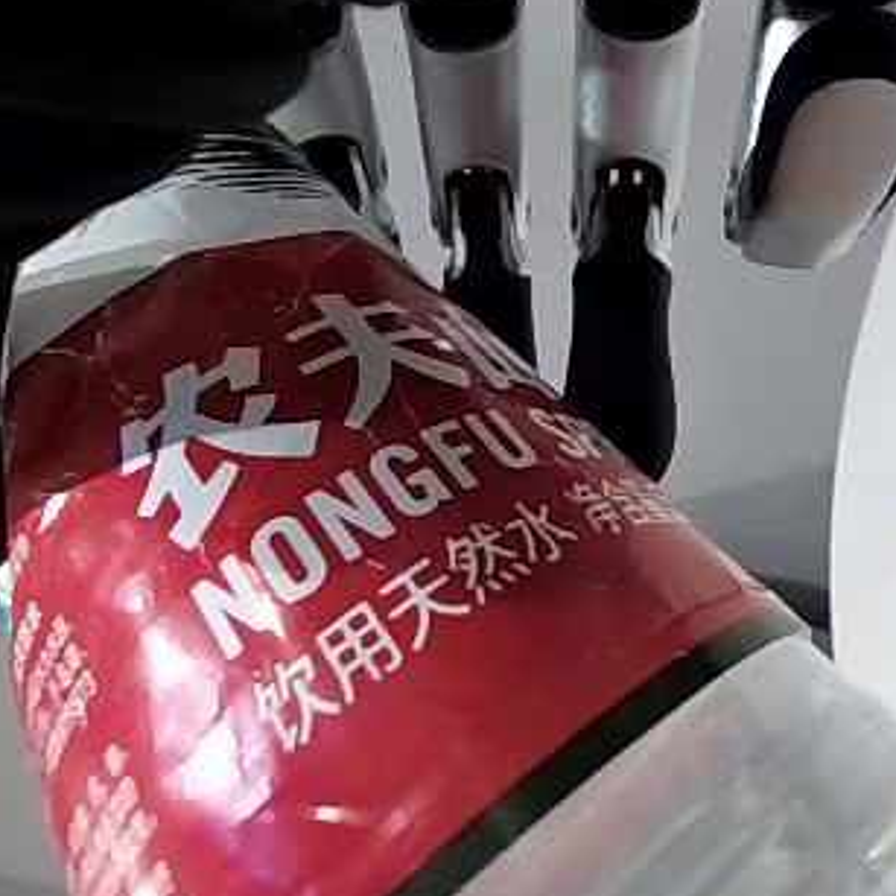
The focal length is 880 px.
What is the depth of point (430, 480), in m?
0.077
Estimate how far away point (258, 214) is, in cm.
9.4
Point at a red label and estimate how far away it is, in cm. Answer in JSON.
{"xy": [337, 573], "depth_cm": 7.3}
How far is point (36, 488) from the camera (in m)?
0.085
